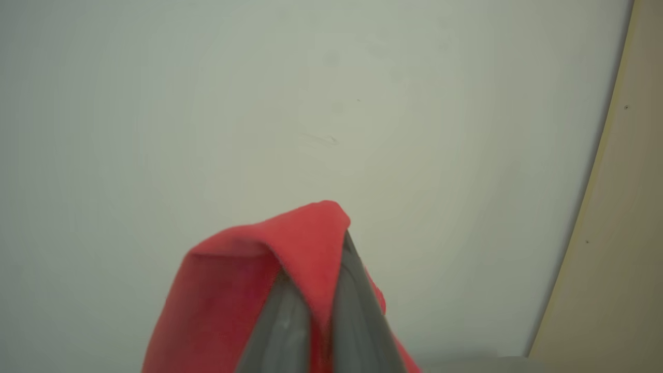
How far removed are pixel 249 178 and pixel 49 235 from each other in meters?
0.372

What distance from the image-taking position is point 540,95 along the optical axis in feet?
1.983

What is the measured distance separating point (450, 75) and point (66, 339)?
0.961m

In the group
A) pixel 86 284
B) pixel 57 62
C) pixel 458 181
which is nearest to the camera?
pixel 57 62

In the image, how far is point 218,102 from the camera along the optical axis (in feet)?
1.543

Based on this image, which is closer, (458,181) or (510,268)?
(458,181)

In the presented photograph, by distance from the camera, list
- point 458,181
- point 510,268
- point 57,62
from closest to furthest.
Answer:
point 57,62 < point 458,181 < point 510,268

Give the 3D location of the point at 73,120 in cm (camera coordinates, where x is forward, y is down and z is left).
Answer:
(41.9, -14.5, 44.3)

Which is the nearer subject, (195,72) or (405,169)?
(195,72)

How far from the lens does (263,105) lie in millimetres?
490

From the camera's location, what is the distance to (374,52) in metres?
0.505

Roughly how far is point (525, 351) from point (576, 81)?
84.0cm

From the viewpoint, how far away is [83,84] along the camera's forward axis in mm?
411

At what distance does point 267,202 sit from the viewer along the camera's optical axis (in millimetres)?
533

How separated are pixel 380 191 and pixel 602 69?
25.88 inches

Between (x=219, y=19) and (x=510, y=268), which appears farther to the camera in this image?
(x=510, y=268)

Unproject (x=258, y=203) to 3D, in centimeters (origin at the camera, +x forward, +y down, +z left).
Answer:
(53.0, -0.5, 15.3)

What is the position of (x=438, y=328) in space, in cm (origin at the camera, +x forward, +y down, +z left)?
(71.7, 34.6, -29.8)

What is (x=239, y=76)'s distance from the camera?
1.537 feet

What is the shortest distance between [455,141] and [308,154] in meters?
0.345

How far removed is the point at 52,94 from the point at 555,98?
3.411 feet

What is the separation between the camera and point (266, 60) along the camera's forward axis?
0.472 meters

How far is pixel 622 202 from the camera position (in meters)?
0.639
